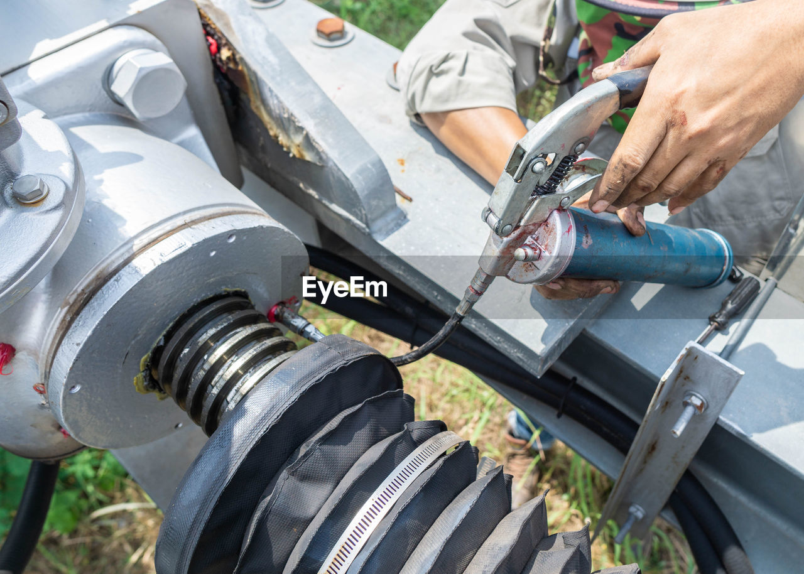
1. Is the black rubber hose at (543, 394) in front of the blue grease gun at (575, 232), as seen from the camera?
no
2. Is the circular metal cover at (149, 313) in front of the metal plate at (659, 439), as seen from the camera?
yes
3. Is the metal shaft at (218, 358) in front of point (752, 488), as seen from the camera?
yes
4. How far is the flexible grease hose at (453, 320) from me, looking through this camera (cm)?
83.6
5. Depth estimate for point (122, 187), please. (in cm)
76.0
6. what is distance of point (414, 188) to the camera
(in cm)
99.1
